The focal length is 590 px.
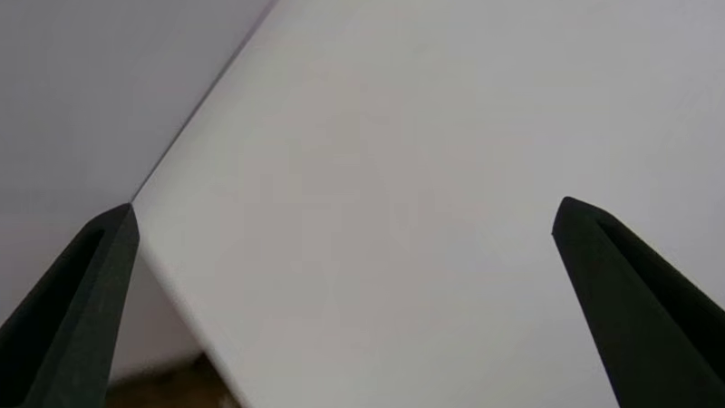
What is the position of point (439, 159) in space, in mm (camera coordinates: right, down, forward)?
(64, -37, 512)

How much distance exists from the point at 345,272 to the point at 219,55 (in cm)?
25.5

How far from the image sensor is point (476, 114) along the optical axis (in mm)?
498

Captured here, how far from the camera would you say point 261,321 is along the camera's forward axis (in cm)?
59.3

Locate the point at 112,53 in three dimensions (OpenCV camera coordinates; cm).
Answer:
(-21.8, -13.0, 50.0)

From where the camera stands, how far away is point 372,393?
532 millimetres

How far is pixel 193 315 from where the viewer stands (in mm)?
636

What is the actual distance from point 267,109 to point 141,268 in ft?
1.17

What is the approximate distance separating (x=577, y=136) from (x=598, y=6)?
0.313ft

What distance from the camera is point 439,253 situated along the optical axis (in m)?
0.51

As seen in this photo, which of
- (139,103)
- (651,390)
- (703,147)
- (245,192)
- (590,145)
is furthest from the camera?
(245,192)

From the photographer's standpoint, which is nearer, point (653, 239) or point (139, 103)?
point (653, 239)

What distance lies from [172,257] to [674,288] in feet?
2.03

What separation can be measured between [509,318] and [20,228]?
0.49 meters

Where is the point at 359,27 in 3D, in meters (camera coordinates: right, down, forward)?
(-0.005, -0.161, 0.552)

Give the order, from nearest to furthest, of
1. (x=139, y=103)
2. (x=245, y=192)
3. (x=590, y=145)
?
1. (x=590, y=145)
2. (x=139, y=103)
3. (x=245, y=192)

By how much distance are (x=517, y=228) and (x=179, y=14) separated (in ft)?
1.13

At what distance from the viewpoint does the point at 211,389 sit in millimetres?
1507

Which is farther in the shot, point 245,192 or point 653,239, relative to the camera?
point 245,192

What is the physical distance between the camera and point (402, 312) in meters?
0.52

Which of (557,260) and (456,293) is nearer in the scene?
(557,260)

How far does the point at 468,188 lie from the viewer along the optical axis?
49.9 centimetres

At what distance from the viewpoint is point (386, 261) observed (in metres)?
0.53
